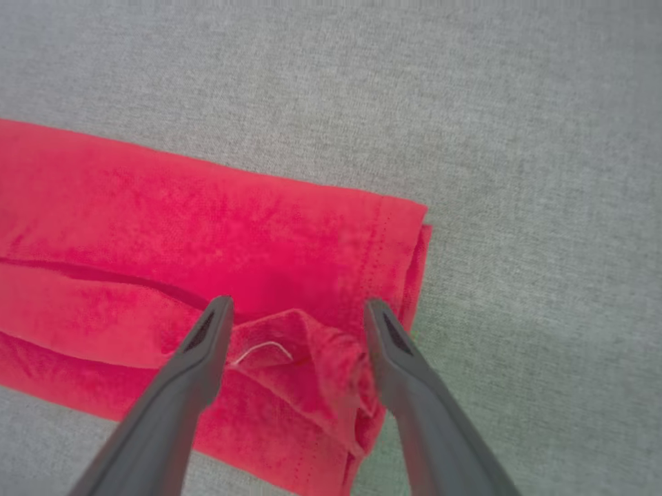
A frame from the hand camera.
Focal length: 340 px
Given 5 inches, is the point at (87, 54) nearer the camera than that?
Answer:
No
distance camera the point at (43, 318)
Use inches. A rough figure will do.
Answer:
The point at (43, 318) sits about 5 inches away.
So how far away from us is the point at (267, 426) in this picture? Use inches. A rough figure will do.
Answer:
Maybe 5 inches.
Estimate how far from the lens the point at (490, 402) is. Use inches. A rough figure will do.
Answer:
I'd estimate 6 inches.
